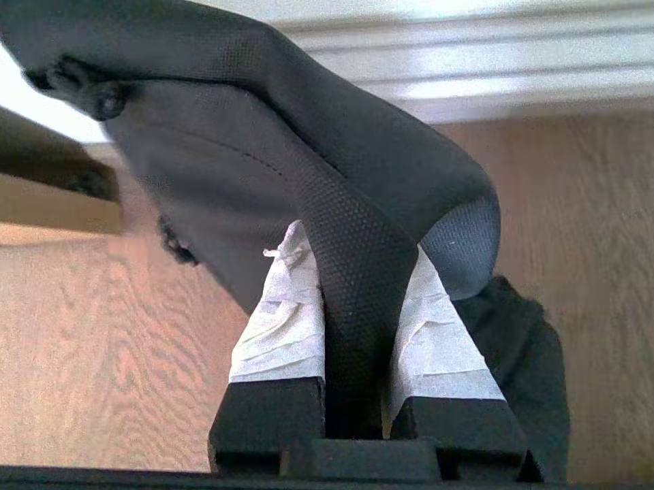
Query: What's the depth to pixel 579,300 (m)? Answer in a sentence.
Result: The distance between the lens and pixel 579,300 is 0.570 meters.
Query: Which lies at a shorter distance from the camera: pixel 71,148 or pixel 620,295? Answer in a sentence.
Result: For pixel 71,148 versus pixel 620,295, closer to the camera is pixel 71,148.
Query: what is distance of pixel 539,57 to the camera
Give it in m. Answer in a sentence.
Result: The estimated depth of pixel 539,57 from the camera is 0.511 meters.
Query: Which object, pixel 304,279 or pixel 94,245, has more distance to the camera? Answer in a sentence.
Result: Given pixel 304,279 and pixel 94,245, the farther one from the lens is pixel 94,245.
